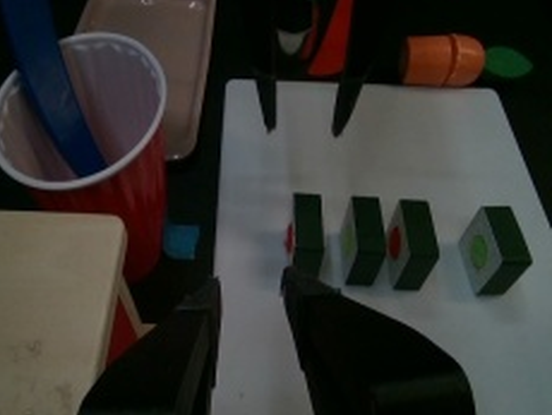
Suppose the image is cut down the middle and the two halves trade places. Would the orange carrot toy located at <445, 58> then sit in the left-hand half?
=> yes
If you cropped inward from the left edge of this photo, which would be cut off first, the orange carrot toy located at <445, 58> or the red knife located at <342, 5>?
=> the red knife
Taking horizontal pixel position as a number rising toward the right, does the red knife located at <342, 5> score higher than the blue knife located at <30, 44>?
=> yes
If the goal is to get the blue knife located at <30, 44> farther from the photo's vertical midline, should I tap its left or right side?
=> right
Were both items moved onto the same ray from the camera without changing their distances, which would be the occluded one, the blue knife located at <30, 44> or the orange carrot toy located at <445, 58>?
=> the orange carrot toy
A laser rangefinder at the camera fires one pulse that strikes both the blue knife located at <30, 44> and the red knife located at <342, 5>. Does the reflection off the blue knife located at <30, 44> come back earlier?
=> yes
